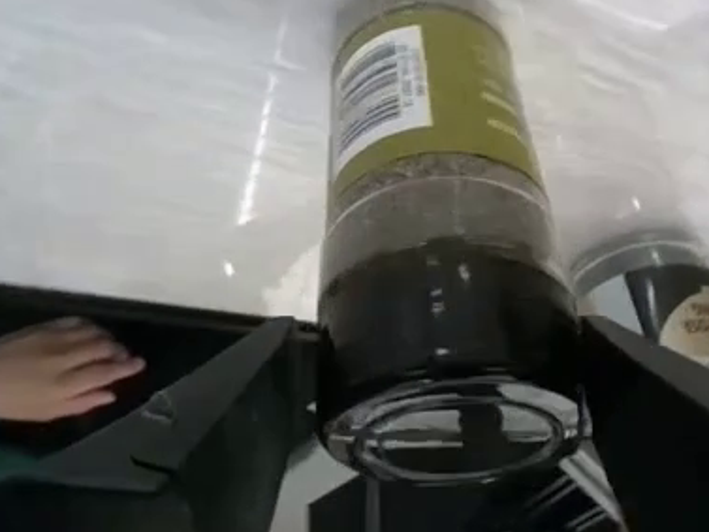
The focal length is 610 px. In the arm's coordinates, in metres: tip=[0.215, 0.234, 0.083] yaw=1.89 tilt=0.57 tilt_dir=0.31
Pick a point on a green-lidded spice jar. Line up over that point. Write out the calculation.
Green-lidded spice jar: at (448, 395)
Going straight down, the gripper lands at: (454, 350)
Offset right in the picture: about -0.002 m
Offset up in the picture: about 0.015 m, ignoring height (the point only appears below the landing spot because of the viewpoint)
Picture right, in the arm's axes = (cos(yaw), sin(yaw)) = (cos(1.89), sin(1.89)) = (-0.314, 0.949)
Picture up, in the arm's axes = (-sin(yaw), cos(yaw)) = (-0.949, -0.314)
Move = offset right * picture right + offset up * picture up = -0.002 * (-0.314, 0.949) + 0.015 * (-0.949, -0.314) = (-0.014, -0.007) m
Target = tip + move = (0.215, 0.234) + (-0.014, -0.007) = (0.201, 0.227) m
Length of the move = sqrt((-0.014)^2 + (-0.007)^2) = 0.016 m
Lined up to begin with (within 0.02 m)? 0.016 < 0.02, so yes
